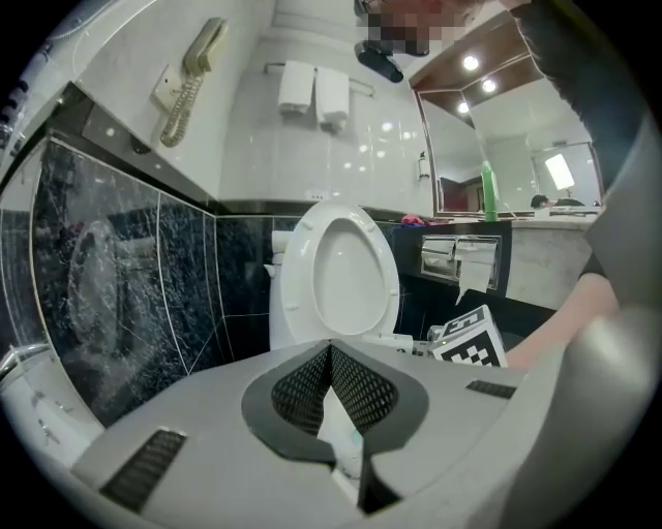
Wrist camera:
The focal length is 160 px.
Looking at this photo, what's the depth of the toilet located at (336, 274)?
It's roughly 452 mm from the lens.
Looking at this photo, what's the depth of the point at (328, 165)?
It's roughly 624 mm from the lens.
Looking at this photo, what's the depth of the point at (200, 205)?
It's roughly 379 mm from the lens.
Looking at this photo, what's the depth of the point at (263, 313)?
It's roughly 612 mm from the lens.
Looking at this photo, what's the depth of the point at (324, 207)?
It's roughly 429 mm from the lens.
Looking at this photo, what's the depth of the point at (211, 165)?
It's roughly 417 mm from the lens.
